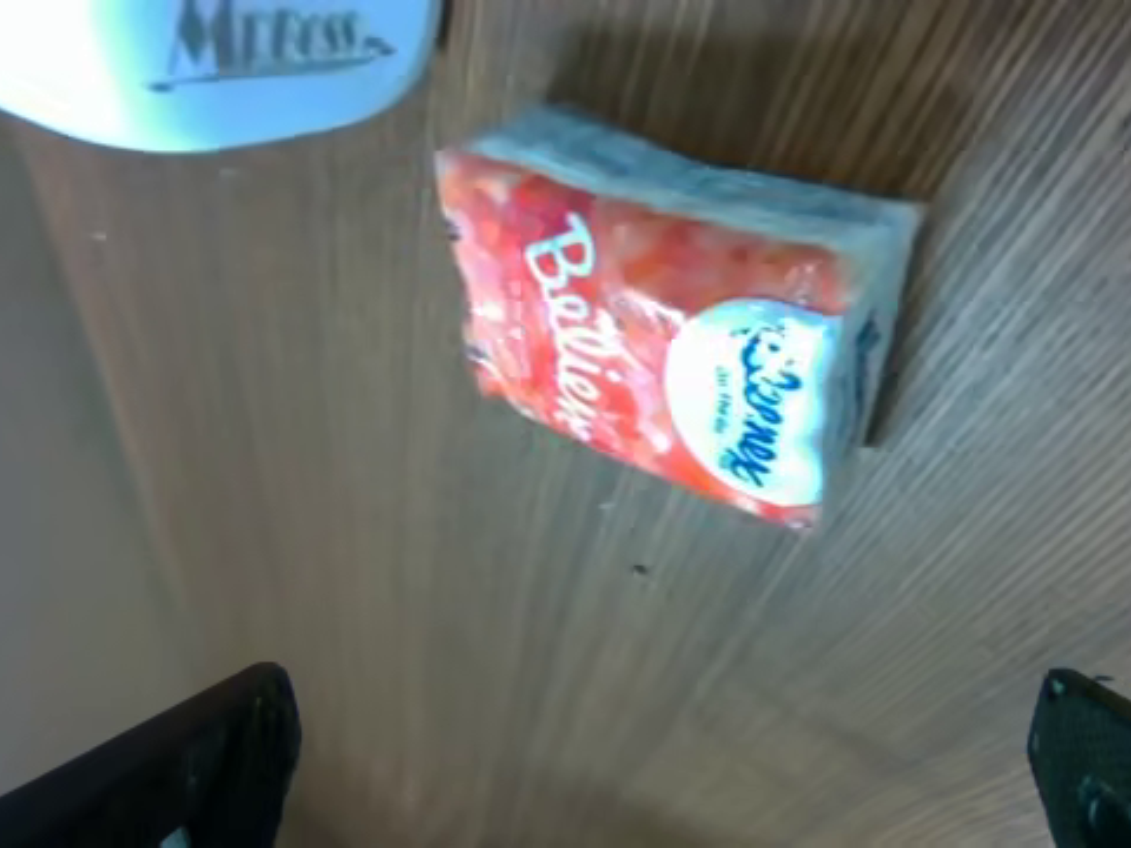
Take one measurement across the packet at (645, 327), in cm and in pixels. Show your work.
Actual size ≈ 5.1 cm
Endpoints: (611, 456), (690, 157)
Size in pixels = √((690 − 611)² + (456 − 157)²) = 309 px
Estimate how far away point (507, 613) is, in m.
0.25
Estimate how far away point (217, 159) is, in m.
0.20
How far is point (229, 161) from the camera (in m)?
0.20
